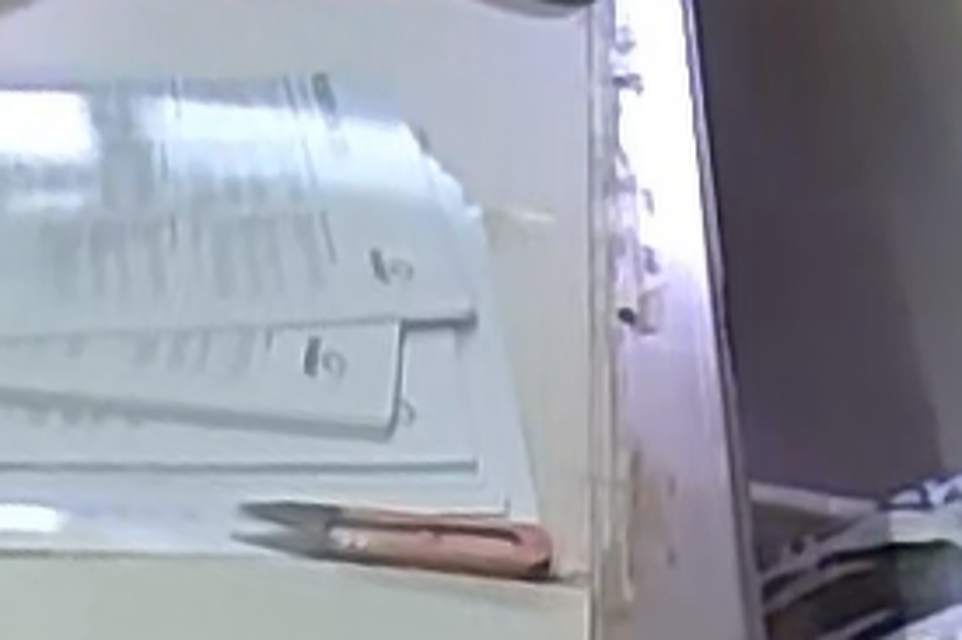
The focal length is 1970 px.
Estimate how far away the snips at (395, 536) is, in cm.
64.0
